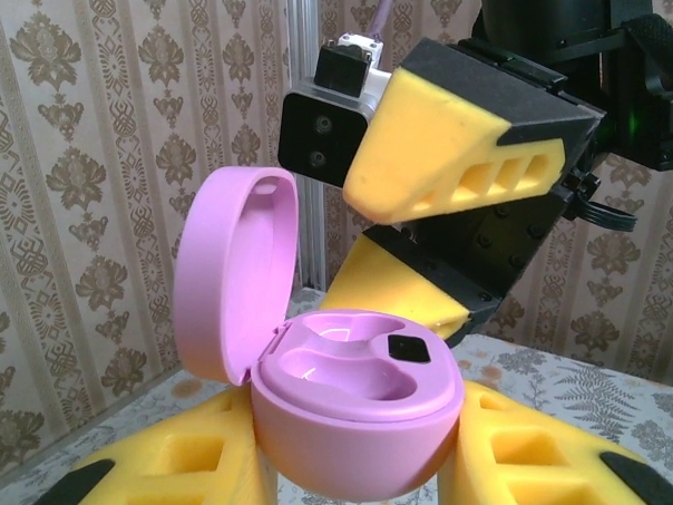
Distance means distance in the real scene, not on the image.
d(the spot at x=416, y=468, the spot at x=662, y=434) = 24 in
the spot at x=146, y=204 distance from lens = 24 in
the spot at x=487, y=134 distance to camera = 4 in
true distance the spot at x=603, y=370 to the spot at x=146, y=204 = 27 in
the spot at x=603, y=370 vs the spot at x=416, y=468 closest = The spot at x=416, y=468
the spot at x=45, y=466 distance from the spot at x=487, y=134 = 23 in
